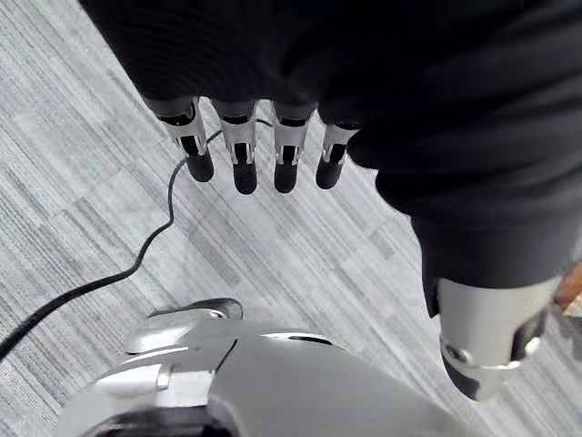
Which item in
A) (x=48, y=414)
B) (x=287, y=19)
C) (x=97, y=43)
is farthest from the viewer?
(x=97, y=43)

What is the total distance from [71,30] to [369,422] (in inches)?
31.21

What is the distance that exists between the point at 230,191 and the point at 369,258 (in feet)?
1.142

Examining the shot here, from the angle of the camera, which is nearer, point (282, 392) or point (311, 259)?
point (282, 392)

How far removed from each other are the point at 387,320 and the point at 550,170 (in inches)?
25.79

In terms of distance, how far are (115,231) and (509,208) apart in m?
0.601

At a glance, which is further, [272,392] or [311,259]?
[311,259]

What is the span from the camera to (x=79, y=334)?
48.9 cm

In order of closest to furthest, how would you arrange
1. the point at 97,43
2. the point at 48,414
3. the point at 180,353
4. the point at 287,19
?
the point at 287,19 → the point at 180,353 → the point at 48,414 → the point at 97,43

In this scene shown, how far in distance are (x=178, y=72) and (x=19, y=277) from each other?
61.7 centimetres

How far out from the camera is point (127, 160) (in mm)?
535

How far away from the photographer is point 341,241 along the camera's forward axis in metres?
0.628

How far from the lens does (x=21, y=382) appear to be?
0.462 m

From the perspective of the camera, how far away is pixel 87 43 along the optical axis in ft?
1.778

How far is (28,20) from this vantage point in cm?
52.2

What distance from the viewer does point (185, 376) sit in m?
0.158

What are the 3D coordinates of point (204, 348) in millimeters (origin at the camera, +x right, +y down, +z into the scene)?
(-68, 87, 199)

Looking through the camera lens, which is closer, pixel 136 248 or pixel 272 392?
pixel 272 392

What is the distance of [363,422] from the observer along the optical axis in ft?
0.393

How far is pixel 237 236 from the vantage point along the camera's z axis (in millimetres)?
570

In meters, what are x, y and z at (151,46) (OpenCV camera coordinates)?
(-0.038, -0.046, 0.070)

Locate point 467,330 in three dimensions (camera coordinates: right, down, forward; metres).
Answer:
(0.044, 0.027, 0.072)

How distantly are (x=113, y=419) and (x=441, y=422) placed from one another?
17.1 centimetres
